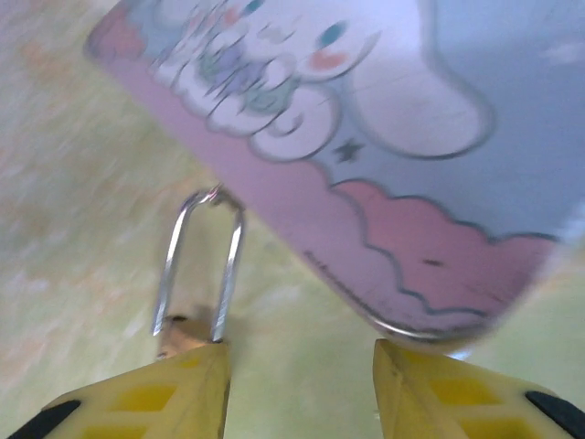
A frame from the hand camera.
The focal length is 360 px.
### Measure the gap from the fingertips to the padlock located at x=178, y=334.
6.6 cm

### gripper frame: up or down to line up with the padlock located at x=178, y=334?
down

